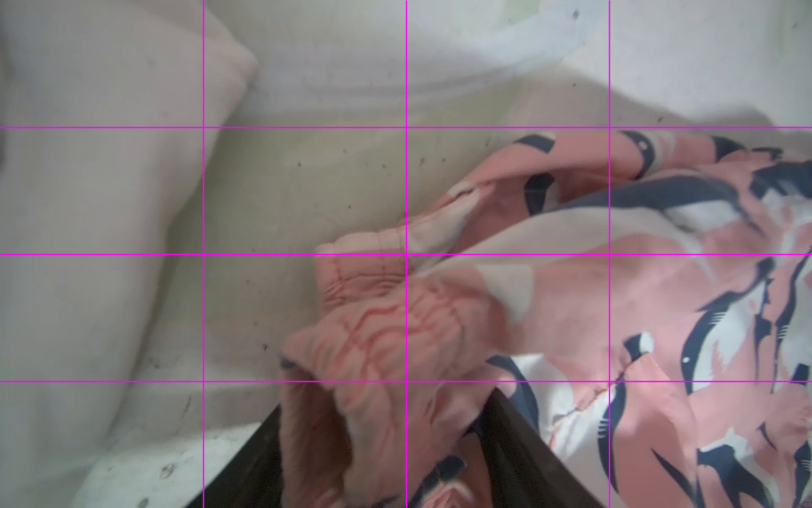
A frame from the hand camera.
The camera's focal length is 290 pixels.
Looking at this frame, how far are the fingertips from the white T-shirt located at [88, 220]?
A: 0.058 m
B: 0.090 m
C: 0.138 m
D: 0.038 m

B

